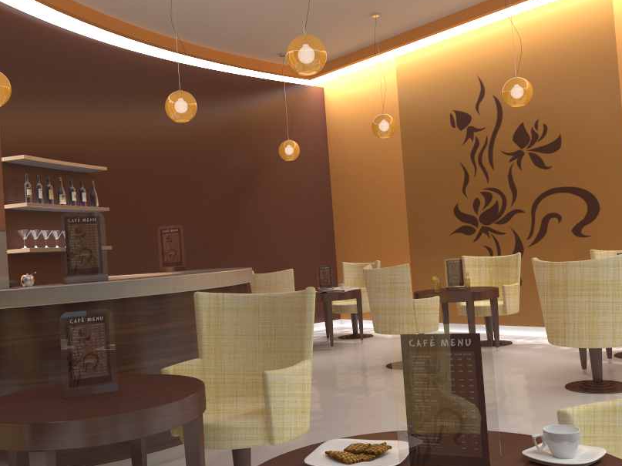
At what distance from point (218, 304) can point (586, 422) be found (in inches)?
81.5

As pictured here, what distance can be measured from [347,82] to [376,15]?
2274 millimetres

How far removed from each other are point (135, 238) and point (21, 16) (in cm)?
272

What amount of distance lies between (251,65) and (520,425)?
6.82m

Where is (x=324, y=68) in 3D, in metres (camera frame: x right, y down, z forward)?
(0.20, -2.46, 10.26)

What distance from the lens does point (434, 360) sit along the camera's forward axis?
55.5 inches

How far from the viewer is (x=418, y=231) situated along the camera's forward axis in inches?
377

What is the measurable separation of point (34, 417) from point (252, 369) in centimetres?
138

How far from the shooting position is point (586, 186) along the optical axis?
774 centimetres

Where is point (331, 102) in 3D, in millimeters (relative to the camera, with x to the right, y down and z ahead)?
(315, -2055, 10810)

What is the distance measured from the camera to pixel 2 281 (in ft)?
12.7

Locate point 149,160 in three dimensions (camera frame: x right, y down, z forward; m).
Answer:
(-2.00, -0.90, 8.41)

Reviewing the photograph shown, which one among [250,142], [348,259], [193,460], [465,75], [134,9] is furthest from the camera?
[348,259]

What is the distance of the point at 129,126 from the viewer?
26.8 ft

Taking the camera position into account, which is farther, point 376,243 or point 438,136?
point 376,243

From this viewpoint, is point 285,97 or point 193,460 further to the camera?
point 285,97

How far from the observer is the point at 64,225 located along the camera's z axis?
12.9ft

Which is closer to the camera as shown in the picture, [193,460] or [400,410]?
[400,410]

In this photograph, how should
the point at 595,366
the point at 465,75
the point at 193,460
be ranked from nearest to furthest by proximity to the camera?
the point at 193,460
the point at 595,366
the point at 465,75

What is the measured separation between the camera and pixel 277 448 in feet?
13.7

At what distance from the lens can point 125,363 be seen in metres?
3.87

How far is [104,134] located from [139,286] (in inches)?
173

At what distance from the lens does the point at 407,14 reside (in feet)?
27.5
